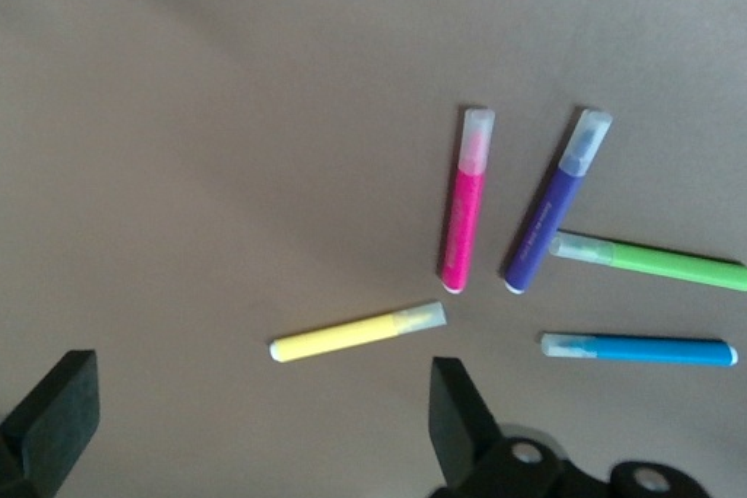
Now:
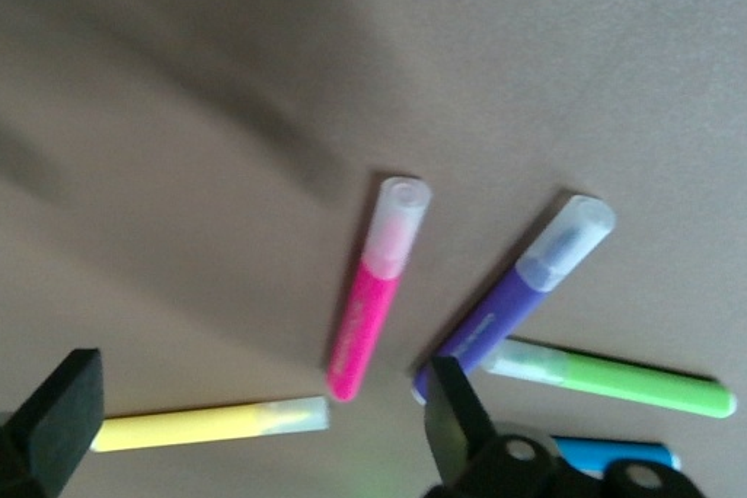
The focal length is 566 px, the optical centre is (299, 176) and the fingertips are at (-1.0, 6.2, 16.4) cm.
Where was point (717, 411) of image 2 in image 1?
[742, 284]
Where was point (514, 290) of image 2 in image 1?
[559, 182]
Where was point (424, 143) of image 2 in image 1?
[486, 83]
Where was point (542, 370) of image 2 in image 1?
[594, 253]
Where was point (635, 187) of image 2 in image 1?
[625, 99]
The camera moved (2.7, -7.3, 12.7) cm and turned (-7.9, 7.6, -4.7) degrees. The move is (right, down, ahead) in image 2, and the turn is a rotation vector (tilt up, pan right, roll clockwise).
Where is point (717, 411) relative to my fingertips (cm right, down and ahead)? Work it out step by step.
Match in image 1: (742, 284)
Lens distortion: small
With the camera's turn undone = (742, 284) rotated by (7.9, -7.6, 4.7) degrees = (619, 228)
Parallax in y = 228 - 411 = -183 px
Pixels from centre = 228 - 176 = 52 px
Depth = (focal length · move down - pixels from centre · move ahead) / parallax = (566 · (-7.3) - 52 · 12.7) / (-183) = (-4131.8 - 660.4) / (-183) = -4792.2 / (-183) = 26.2 cm
Right of the camera ≈ 19.5 cm
Down from the camera ≈ 11.0 cm
From the fingertips = (right, down, depth) - fingertips = (19.5, 11.0, 26.2) - (-1.0, 6.2, 16.4) = (20.5, 4.8, 9.8) cm
If I closed now, would that point be between the fingertips? no
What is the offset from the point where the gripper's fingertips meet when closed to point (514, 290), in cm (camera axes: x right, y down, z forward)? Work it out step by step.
Match in image 1: (559, 182)
Lens distortion: small
With the camera's turn undone = (559, 182) rotated by (7.9, -7.6, 4.7) degrees = (476, 123)
Parallax in y = 123 - 290 = -167 px
Pixels from centre = 123 - 176 = -53 px
Depth = (focal length · move down - pixels from centre · move ahead) / parallax = (566 · (-7.3) - (-53) · 12.7) / (-167) = (-4131.8 - (-673.1)) / (-167) = -3458.7 / (-167) = 20.7 cm
Right of the camera = (x - centre x) · depth / focal length = (514 - 299) · 20.7 / 566 = 7.9 cm
Down from the camera = (y - centre y) · depth / focal length = (290 - 176) · 20.7 / 566 = 4.2 cm
From the fingertips = (right, down, depth) - fingertips = (7.9, 4.2, 20.7) - (-1.0, 6.2, 16.4) = (8.9, -2.0, 4.3) cm
If I closed now, would that point be between the fingertips? no
